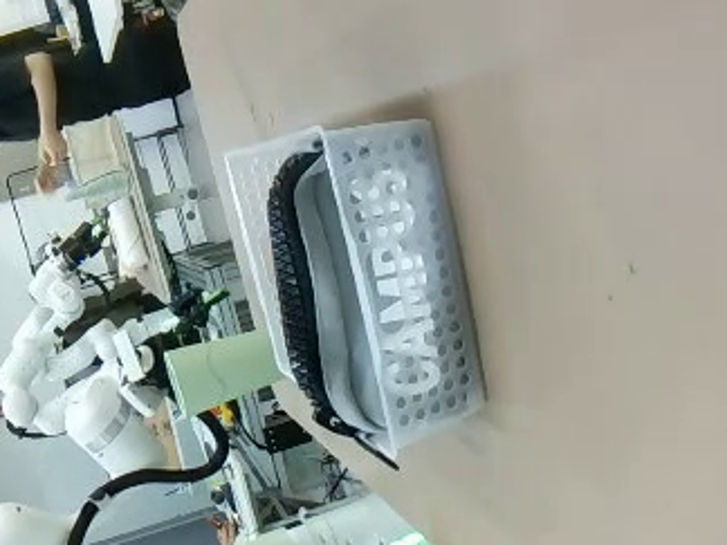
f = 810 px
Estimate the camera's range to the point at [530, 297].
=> Maybe 17 inches.
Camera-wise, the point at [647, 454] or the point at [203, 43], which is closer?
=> I'd say the point at [647, 454].
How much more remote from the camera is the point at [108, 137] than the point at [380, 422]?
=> Roughly 75 inches farther from the camera.
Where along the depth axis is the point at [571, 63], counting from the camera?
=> Maybe 14 inches.
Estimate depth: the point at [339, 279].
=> It's 21 inches away.
